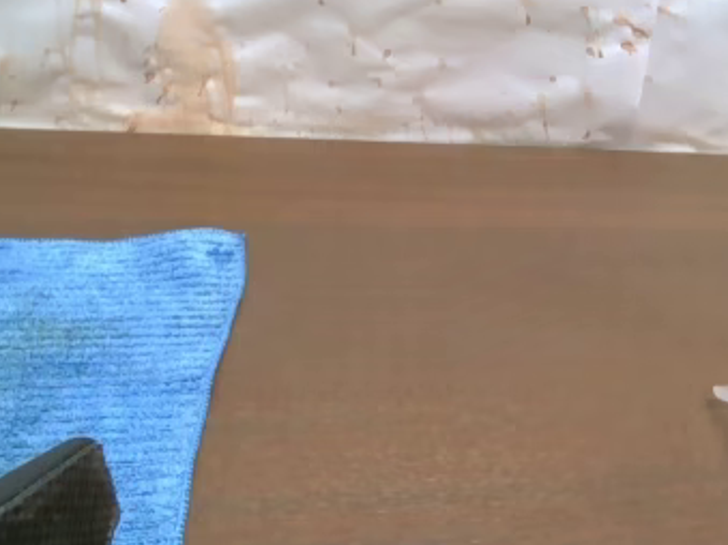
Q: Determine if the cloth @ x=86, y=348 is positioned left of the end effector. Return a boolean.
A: true
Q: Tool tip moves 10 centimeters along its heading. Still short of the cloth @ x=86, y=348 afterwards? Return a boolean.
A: true
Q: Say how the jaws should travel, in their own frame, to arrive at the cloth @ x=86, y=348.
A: left: 18.7 centimeters, then down: 13.9 centimeters, then forward: 20.2 centimeters
